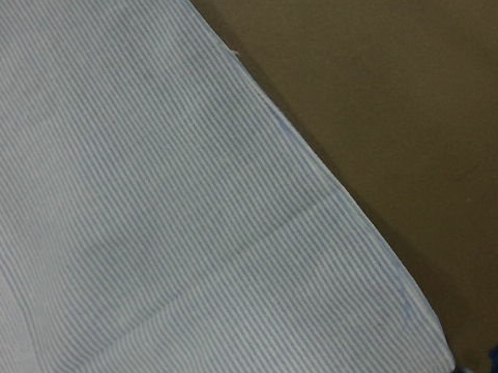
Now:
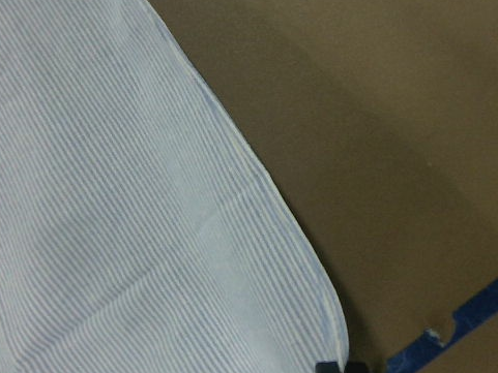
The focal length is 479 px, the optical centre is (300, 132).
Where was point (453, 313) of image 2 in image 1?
[490, 352]
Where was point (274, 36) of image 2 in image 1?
[313, 65]
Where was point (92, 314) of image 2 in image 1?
[123, 338]
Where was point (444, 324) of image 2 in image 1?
[480, 364]
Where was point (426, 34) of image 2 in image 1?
[468, 68]
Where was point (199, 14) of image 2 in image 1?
[237, 40]
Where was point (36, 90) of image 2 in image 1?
[72, 110]
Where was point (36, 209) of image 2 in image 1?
[69, 230]
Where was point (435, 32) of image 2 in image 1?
[477, 66]
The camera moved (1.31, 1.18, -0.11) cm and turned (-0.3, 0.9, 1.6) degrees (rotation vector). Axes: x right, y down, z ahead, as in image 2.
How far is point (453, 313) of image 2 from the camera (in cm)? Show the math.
Same point in image 1: (490, 352)
Lens distortion: small
Without the rotation = (490, 352) rotated by (0.3, -0.9, -1.6) degrees = (487, 342)
Shift in x = 487 - 453 = 34 px
Pixels from centre = 487 - 300 = 187 px
Depth = (focal length × move right - pixels from centre × move ahead) / shift = (479 × 1.31 - 187 × (-0.11)) / 34 = (627.49 - (-20.57)) / 34 = 648.06 / 34 = 19.1 cm
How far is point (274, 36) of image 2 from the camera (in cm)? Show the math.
Same point in image 1: (313, 65)
Lens distortion: small
Without the rotation = (313, 65) rotated by (0.3, -0.9, -1.6) degrees = (304, 62)
Shift in x = 304 - 274 = 30 px
Pixels from centre = 304 - 300 = 4 px
Depth = (focal length × move right - pixels from centre × move ahead) / shift = (479 × 1.31 - 4 × (-0.11)) / 30 = (627.49 - (-0.44)) / 30 = 627.93 / 30 = 20.9 cm
